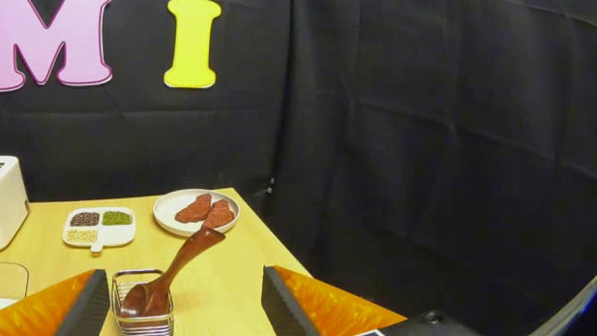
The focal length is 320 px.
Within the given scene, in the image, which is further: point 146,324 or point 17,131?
point 17,131

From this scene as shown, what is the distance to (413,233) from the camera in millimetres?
854

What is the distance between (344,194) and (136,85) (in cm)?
73.8

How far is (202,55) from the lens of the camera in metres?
0.85

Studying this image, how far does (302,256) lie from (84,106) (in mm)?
936

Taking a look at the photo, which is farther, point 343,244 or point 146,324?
point 343,244

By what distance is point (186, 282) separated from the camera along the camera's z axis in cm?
47.2

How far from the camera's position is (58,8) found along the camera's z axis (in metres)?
0.52

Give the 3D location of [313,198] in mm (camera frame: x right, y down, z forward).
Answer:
(54, 117, 1088)

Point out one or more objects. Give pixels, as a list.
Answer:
- small wire chopstick holder (143, 322)

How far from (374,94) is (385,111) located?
6.7cm

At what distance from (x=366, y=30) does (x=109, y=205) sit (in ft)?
3.03

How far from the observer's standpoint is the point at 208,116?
93.5 cm

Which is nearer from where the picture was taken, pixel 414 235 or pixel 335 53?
pixel 414 235

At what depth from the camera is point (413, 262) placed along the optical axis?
2.795ft

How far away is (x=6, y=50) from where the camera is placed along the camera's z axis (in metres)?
0.46

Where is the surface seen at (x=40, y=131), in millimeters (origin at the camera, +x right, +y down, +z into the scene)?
(-669, -99, 603)

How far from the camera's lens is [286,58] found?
106.8 cm
